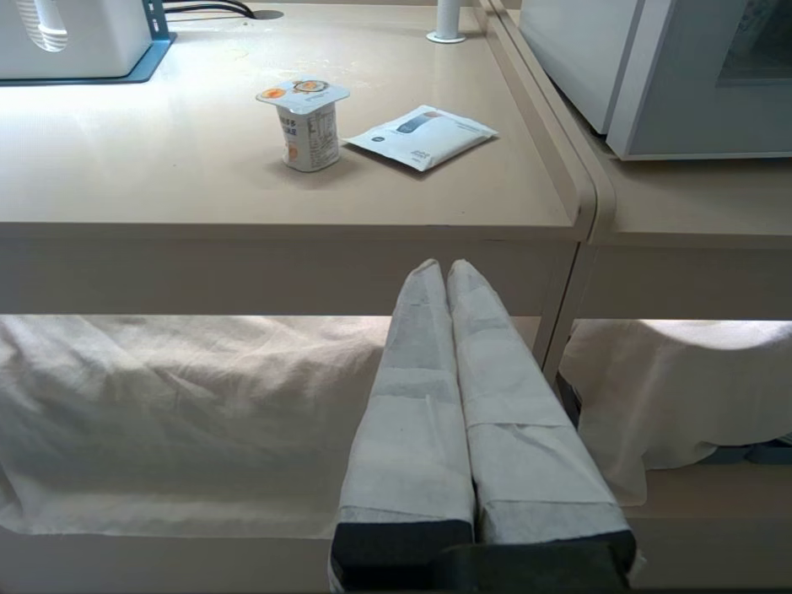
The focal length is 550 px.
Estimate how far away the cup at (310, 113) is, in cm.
45.8
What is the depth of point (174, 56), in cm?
71.2
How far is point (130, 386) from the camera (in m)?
0.733
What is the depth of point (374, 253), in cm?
44.3
